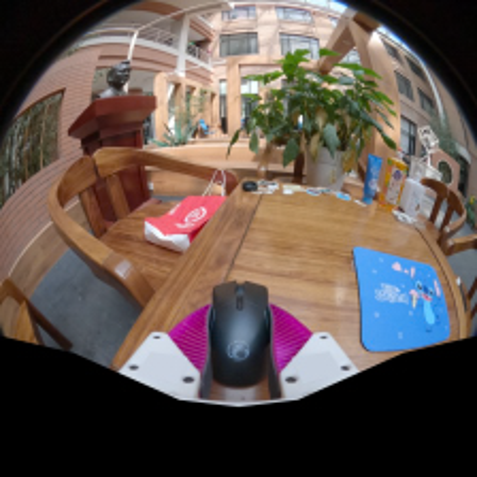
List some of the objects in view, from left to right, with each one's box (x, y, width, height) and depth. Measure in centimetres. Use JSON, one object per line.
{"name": "wooden chair", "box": [49, 147, 166, 160], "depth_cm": 29.9}
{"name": "red wooden pedestal", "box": [68, 96, 87, 125], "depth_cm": 83.8}
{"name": "red and white bag", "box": [145, 170, 81, 81], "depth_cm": 60.0}
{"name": "green potted plant", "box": [245, 49, 151, 141], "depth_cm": 78.3}
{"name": "blue tube", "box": [362, 155, 21, 49], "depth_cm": 42.9}

